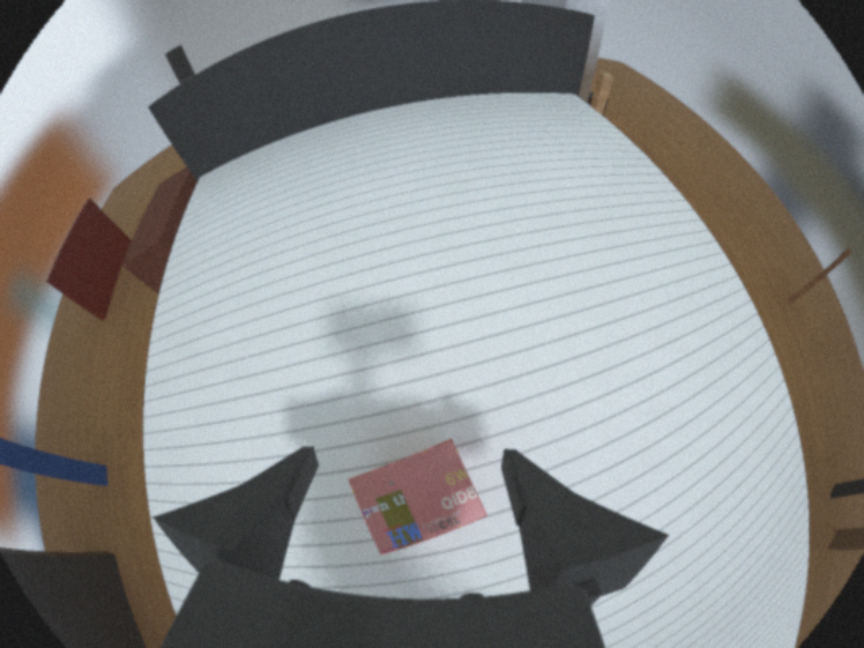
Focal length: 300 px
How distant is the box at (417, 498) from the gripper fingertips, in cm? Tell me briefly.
Something like 5.6 centimetres.

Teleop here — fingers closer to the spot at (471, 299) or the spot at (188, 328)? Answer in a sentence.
That would be the spot at (471, 299).

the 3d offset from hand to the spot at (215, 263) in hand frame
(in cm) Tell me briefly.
26.2 centimetres to the left, 6.6 centimetres up and 23.0 centimetres forward.

